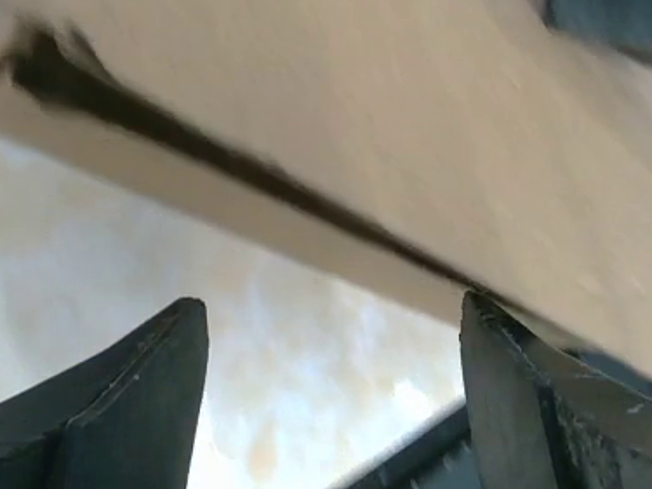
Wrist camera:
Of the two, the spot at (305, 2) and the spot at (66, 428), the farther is the spot at (305, 2).
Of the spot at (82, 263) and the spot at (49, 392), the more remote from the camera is the spot at (82, 263).
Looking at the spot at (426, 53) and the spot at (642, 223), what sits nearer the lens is the spot at (426, 53).
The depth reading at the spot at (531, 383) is nine centimetres.
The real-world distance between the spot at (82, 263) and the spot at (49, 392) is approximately thirteen centimetres.
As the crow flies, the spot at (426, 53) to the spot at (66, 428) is nine centimetres.
